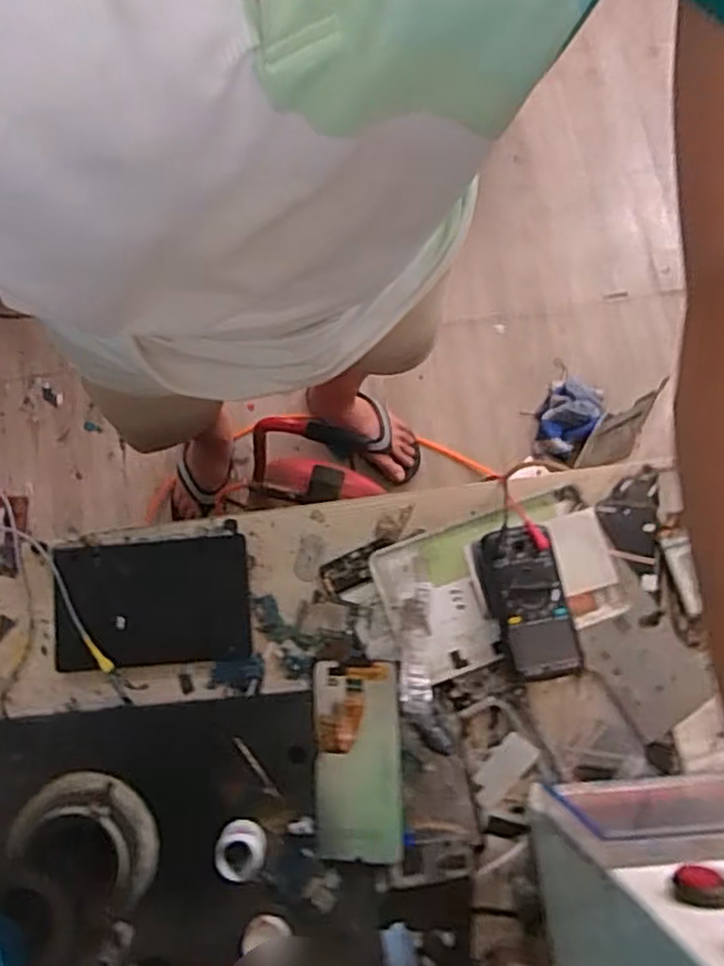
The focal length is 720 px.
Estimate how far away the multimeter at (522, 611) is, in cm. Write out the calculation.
Opposite edges: (503, 525), (549, 679)
Physical span ≈ 14.1 cm
Span in pixels = √((549 − 503)² + (679 − 525)²) = 161 px
Distance = focal length × physical span / span in pixels = 720 × 14.1 / 161 = 63.1 cm
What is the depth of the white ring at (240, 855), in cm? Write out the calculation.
Opposite edges: (240, 818), (240, 884)
Physical span ≈ 5.3 cm
Span in pixels = 884 − 818 = 66 px
Distance = focal length × physical span / span in pixels = 720 × 5.3 / 66 = 57.8 cm
